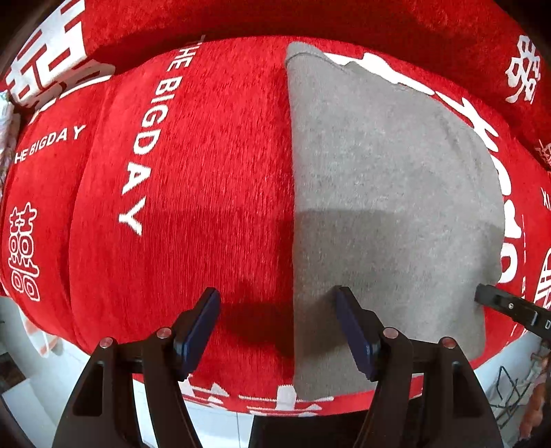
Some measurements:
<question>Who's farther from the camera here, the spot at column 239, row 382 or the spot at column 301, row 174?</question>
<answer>the spot at column 239, row 382</answer>
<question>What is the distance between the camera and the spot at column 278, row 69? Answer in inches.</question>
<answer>7.5 inches</answer>
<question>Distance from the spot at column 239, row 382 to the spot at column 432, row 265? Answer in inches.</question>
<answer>7.8 inches</answer>
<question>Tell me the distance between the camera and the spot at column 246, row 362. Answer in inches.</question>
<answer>6.5 inches</answer>
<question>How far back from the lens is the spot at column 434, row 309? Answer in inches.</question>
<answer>4.9 inches</answer>
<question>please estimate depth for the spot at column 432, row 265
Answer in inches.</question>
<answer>4.9 inches</answer>
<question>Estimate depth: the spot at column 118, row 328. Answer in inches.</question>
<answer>6.5 inches</answer>
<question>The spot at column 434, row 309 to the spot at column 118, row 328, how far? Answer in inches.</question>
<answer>11.9 inches</answer>
